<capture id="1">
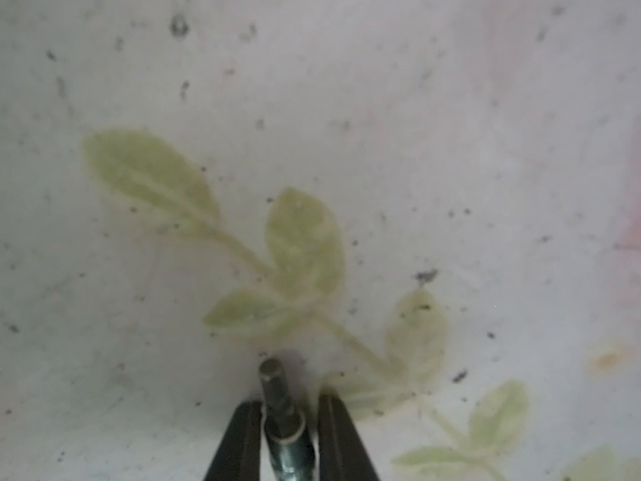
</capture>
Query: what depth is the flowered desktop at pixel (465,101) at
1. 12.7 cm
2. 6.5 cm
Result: 2.
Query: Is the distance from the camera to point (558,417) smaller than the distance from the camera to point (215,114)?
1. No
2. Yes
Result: 1.
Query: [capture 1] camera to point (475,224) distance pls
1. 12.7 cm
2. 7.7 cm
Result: 2.
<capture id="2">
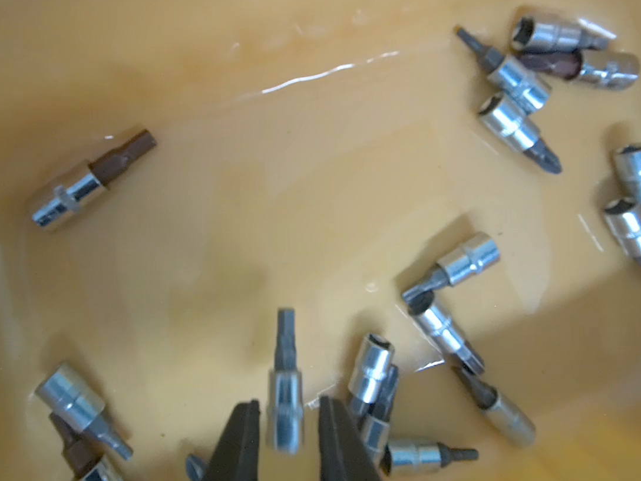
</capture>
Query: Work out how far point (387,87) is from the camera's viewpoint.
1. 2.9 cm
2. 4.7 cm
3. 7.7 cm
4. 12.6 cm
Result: 4.
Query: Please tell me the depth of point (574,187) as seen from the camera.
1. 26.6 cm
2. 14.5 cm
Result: 2.
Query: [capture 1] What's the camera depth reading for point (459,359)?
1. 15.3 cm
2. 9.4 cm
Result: 2.
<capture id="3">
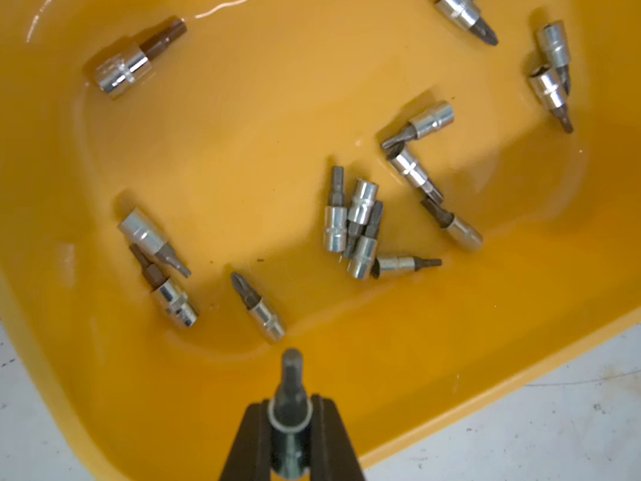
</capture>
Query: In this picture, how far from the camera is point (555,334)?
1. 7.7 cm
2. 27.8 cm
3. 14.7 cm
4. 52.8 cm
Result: 3.
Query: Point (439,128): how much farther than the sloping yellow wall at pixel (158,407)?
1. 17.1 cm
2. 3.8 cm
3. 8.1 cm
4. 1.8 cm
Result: 2.
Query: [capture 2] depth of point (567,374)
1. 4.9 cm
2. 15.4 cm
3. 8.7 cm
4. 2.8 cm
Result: 2.
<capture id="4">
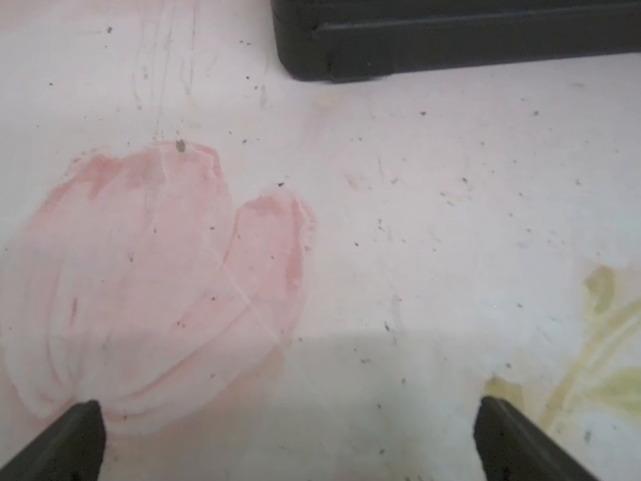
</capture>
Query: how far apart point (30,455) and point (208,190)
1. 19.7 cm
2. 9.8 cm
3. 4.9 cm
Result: 2.
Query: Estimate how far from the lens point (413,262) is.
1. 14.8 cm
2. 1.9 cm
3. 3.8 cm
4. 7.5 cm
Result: 1.
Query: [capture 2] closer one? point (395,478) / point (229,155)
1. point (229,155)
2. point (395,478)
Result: 1.
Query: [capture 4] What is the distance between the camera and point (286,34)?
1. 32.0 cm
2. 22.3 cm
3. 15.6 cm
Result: 3.
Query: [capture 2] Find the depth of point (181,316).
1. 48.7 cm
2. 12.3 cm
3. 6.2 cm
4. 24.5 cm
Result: 2.
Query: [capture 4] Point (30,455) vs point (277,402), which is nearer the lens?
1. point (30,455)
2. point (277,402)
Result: 1.
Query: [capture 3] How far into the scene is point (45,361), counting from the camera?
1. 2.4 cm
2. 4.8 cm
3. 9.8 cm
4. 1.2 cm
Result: 3.
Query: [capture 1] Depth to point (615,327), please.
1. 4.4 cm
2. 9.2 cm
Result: 2.
